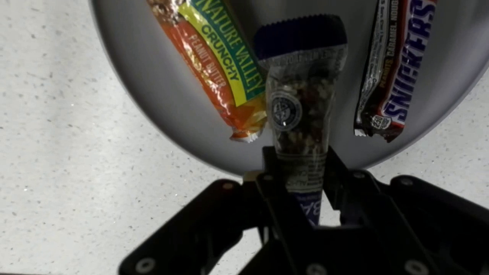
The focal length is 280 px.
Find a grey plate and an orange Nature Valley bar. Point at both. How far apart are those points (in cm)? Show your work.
Grey plate: at (183, 122), depth ≈ 20.1 cm
Orange Nature Valley bar: at (217, 68), depth ≈ 17.0 cm
Difference in the image plane ≈ 4.2 cm
Depth difference = 20.1 − 17.0 = 3.1 cm
Total distance = √(difference in the image plane² + depth difference²) = √(4.2² + 3.1²) = 5.2 cm
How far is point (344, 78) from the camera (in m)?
0.205
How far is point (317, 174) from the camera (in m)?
0.146
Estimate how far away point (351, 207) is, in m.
0.111
